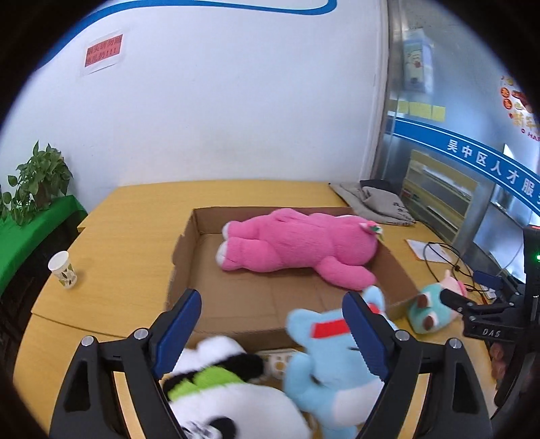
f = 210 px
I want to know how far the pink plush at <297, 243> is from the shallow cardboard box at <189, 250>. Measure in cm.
23.3 cm

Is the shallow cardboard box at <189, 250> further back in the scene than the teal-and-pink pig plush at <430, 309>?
yes

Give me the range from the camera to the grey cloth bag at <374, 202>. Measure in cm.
71.9 cm

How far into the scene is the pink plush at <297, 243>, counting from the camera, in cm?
40.0 cm

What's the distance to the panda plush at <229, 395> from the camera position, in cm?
14.9 cm

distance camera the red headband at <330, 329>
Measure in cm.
20.6 cm

